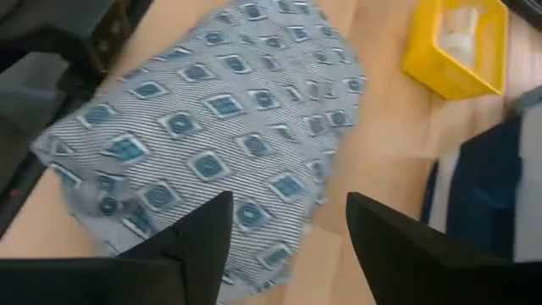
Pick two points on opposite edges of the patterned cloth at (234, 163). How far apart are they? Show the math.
Real size ~ 15.6 cm
Opposite edges: (157, 56), (296, 250)
Apparent size = sqrt((296 - 157)**2 + (250 - 56)**2) = 239 px
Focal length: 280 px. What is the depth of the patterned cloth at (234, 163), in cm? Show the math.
Depth = focal length * real size / apparent size = 280 * 15.6 / 239 = 18.3 cm
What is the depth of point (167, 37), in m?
0.248
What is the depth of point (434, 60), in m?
0.306
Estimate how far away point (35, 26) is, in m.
0.174
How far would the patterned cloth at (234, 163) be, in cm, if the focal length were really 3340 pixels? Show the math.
Depth = focal length * real size / apparent size = 3340 * 15.6 / 239 = 218.0 cm
